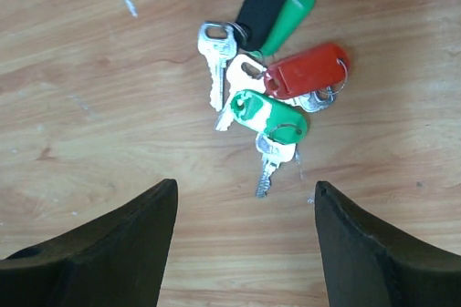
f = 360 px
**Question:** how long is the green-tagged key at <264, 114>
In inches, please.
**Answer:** 1.9 in

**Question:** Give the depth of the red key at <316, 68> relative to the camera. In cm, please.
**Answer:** 18.8 cm

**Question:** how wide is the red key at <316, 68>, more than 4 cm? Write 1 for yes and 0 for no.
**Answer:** 0

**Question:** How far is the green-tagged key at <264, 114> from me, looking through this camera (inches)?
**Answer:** 8.2 in

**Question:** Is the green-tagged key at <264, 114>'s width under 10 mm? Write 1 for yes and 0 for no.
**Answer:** 0

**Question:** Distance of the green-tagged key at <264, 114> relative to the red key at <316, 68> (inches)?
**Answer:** 1.6 in

